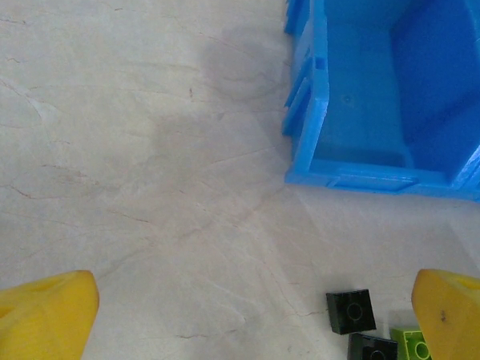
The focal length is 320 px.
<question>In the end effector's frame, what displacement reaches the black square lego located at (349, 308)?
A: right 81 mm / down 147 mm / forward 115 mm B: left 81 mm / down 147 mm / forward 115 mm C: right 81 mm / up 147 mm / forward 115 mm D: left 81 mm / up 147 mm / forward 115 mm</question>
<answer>A</answer>
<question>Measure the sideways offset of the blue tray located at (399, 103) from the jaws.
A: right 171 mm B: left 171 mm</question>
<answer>A</answer>
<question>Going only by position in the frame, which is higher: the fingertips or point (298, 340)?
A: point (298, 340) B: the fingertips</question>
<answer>B</answer>
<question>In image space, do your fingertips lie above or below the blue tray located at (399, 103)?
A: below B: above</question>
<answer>A</answer>
